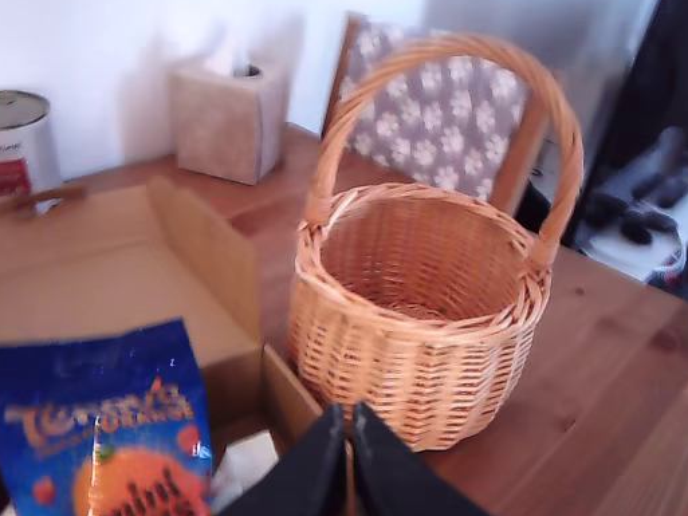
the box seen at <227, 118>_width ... 5.4 in
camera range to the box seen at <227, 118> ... 28.5 in
